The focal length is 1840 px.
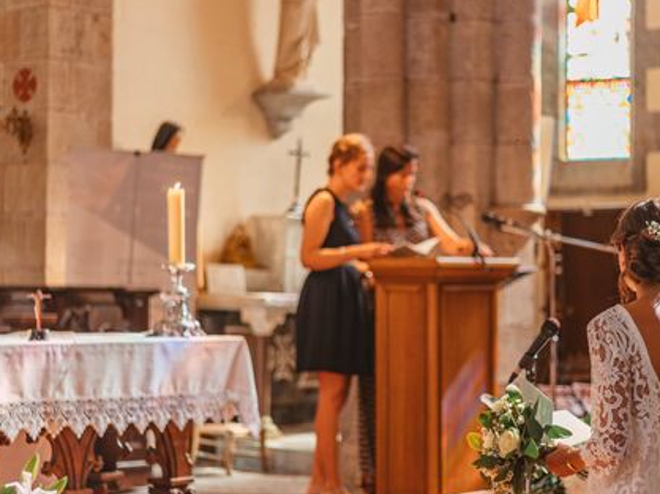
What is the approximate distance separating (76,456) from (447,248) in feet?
7.57

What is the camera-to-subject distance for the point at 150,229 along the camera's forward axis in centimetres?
1168

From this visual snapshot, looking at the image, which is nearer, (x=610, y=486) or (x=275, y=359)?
(x=610, y=486)

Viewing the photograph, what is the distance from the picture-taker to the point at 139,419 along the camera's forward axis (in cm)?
634

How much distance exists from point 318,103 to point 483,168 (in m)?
6.33

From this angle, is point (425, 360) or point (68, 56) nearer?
point (425, 360)

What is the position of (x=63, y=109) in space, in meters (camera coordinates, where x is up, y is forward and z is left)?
(0.99, 13.39, 1.92)

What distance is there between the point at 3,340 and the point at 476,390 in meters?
2.33

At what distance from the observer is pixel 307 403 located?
1543cm

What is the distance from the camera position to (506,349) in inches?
419

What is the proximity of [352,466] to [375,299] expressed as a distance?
2.47m

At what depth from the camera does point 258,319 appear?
14.4 meters

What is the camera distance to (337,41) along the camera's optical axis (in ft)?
54.2

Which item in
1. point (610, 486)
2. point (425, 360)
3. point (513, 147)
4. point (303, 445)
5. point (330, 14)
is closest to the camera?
point (610, 486)

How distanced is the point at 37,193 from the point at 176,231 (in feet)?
22.6

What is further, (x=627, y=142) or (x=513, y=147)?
(x=627, y=142)

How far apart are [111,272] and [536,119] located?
10.0 feet

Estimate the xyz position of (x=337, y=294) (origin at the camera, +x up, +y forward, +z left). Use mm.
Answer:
(-200, 7795, -30)

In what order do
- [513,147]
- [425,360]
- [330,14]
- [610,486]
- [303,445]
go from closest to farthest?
[610,486] < [425,360] < [513,147] < [303,445] < [330,14]

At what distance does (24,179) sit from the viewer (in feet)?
44.2

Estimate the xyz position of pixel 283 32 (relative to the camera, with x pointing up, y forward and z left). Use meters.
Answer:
(1.82, 15.67, 0.39)

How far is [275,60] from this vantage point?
15691 millimetres

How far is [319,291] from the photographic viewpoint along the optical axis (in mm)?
7796
